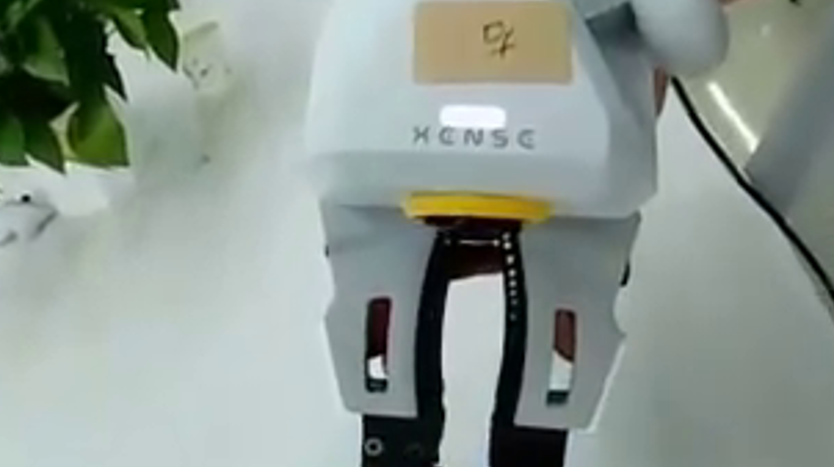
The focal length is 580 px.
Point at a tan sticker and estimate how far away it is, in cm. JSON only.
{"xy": [512, 40], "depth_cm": 9.0}
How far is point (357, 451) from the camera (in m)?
0.317
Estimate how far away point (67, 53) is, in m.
0.380
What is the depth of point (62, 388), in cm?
40.1
